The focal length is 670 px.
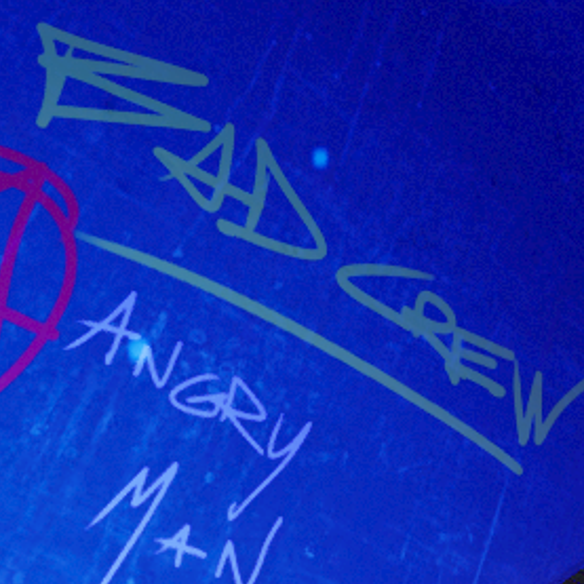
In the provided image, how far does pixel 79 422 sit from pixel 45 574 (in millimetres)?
688

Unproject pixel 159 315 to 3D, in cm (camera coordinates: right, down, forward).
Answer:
(-71, 11, 353)

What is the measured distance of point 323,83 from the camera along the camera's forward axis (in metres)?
4.19

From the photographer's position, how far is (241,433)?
371cm

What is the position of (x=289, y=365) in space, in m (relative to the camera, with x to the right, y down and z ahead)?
(-0.03, 0.41, 3.89)

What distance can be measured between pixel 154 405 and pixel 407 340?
168 cm

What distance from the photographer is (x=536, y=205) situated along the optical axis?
5.01 meters

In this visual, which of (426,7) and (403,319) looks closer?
(403,319)

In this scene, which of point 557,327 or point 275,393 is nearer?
point 275,393

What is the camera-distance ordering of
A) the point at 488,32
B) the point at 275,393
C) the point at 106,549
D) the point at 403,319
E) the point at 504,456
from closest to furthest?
the point at 106,549 → the point at 275,393 → the point at 403,319 → the point at 504,456 → the point at 488,32

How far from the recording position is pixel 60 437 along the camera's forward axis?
3237 mm

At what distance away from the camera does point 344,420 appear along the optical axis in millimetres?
4037

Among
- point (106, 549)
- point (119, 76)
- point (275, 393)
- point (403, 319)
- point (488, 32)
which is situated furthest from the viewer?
point (488, 32)

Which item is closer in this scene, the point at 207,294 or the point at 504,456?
the point at 207,294

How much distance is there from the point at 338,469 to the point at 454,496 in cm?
87

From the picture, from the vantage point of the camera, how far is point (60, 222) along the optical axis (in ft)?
10.9

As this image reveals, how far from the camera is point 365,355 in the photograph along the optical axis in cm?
415

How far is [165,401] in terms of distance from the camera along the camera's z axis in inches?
138

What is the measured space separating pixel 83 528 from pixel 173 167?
1.89 metres

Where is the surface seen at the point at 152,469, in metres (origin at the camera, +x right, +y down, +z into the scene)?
(-0.72, 0.88, 3.45)

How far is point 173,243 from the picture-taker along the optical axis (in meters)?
3.61

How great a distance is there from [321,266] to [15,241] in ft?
5.74

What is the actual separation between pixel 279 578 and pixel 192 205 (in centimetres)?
206
